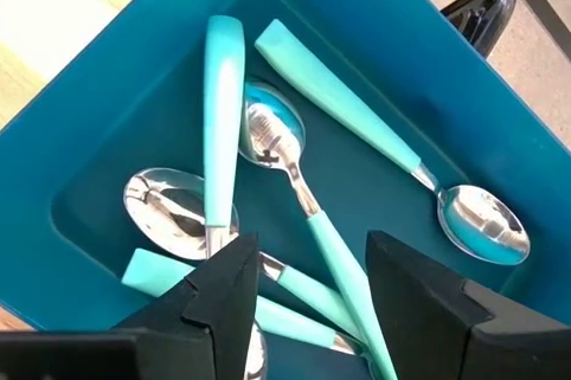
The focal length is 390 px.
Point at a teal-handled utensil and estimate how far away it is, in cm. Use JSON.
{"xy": [482, 227], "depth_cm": 21.8}
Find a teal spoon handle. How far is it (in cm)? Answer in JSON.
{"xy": [280, 46], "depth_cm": 19.0}
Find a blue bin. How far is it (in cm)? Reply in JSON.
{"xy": [34, 236], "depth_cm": 17.2}
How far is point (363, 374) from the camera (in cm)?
22.2
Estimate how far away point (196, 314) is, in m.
0.062
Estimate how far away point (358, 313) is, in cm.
19.6
